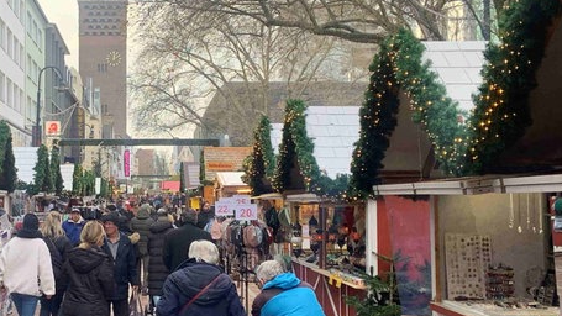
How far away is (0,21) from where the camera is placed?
1760 inches

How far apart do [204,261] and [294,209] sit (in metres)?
13.9

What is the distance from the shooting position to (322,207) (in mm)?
14930

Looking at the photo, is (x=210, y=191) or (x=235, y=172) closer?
(x=235, y=172)

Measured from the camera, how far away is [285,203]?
20163 millimetres

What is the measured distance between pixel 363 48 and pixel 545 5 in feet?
128

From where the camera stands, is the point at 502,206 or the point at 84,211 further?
the point at 84,211

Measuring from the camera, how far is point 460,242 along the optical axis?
9061 mm

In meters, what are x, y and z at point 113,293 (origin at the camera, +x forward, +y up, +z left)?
(8.37, -1.28, 1.59)

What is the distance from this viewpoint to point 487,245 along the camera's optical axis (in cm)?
904

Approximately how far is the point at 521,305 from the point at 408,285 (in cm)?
137

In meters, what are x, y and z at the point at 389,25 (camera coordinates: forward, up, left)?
(19.46, 2.89, -2.36)

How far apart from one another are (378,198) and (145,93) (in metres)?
36.3

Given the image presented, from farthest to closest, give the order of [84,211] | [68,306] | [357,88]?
[357,88] → [84,211] → [68,306]

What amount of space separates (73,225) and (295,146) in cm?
420

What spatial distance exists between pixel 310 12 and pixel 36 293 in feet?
38.8

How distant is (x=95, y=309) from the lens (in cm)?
828

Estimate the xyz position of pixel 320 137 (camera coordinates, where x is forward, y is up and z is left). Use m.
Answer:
(13.51, 0.31, -0.60)

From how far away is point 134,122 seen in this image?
49411 mm

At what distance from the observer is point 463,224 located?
9172 mm

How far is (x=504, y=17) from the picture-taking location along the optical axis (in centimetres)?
622

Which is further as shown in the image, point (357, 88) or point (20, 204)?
point (357, 88)

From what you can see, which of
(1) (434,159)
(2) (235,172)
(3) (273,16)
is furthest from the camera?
(2) (235,172)
